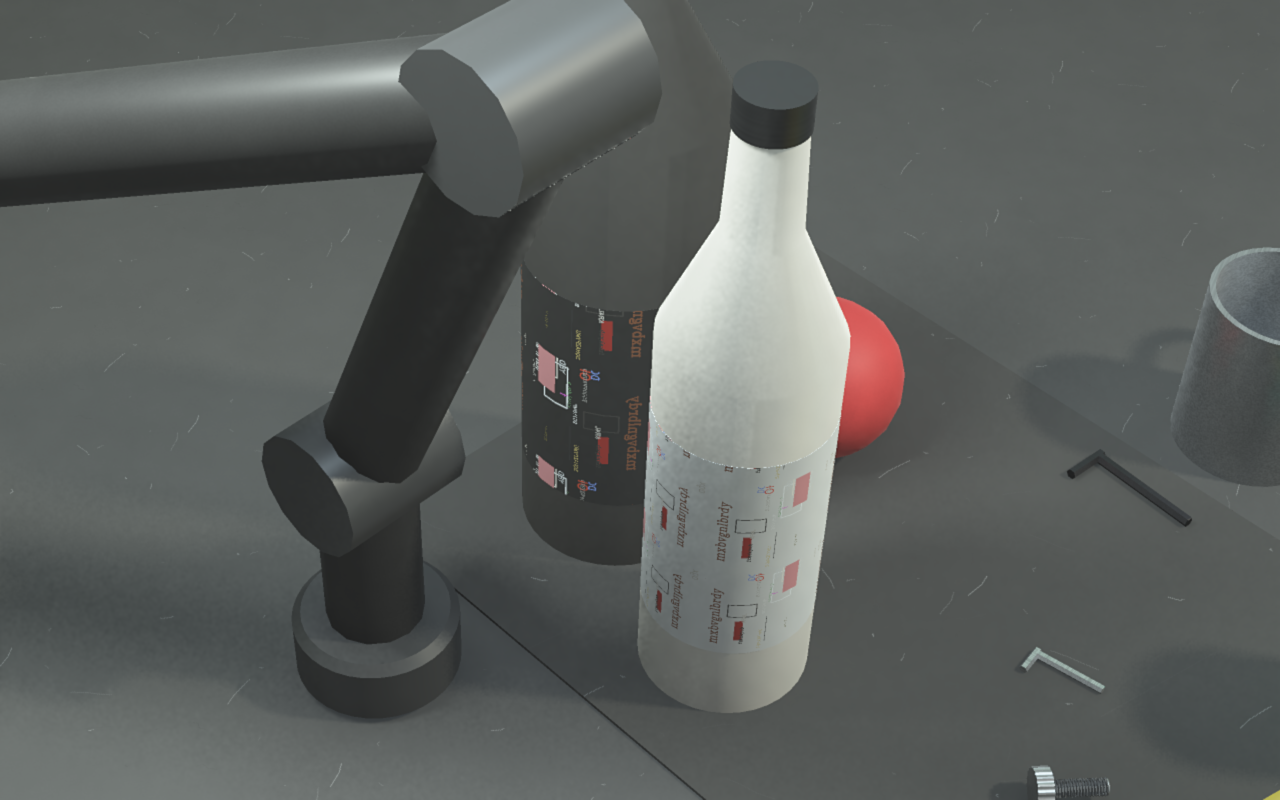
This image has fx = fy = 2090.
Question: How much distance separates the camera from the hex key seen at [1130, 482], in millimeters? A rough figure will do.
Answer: Approximately 1012 mm.

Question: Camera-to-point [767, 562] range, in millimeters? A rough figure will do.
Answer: The camera is 841 mm from point [767, 562].

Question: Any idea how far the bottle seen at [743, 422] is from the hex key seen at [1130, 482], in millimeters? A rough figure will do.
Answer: Straight line: 303 mm.

